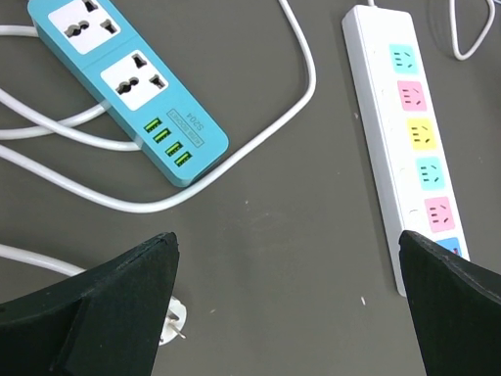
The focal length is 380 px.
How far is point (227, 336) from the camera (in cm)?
29.8
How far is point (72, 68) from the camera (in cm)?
26.7
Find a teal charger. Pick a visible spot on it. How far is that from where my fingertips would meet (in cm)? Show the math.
Where the fingertips would meet: pixel (287, 240), depth ≈ 14.9 cm
Teal charger: pixel (78, 23), depth ≈ 25.9 cm
Forward = object depth − fingertip depth = 25.9 − 14.9 = 11.0 cm
Right of the fingertips ≈ -14.2 cm
Down from the fingertips ≈ -13.4 cm
Distance = √(forward² + right² + down²) = √(11.0² + (-14.2)² + (-13.4)²) = 22.4 cm
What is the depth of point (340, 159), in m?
0.38
